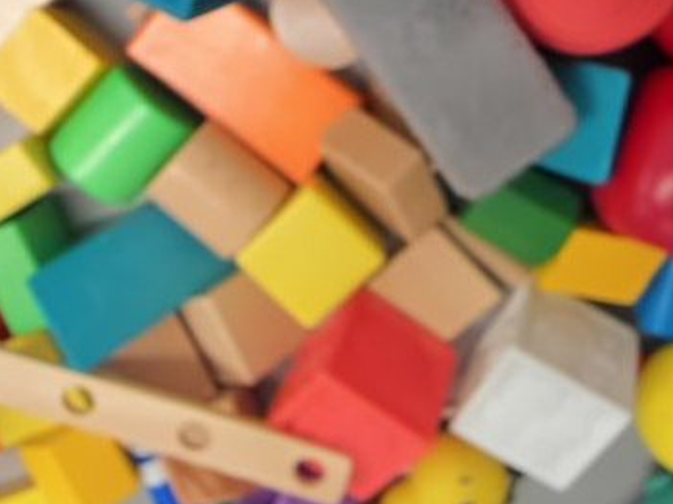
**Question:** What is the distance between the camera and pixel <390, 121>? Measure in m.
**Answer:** That's 0.40 m.

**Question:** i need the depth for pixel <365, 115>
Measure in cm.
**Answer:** Around 39 cm.

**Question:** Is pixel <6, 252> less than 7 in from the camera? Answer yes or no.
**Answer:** no

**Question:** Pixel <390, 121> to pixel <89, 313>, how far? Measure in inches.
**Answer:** The distance is about 6 in.

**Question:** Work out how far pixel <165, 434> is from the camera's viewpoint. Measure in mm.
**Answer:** The depth is 414 mm.

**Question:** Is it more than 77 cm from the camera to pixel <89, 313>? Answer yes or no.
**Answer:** no

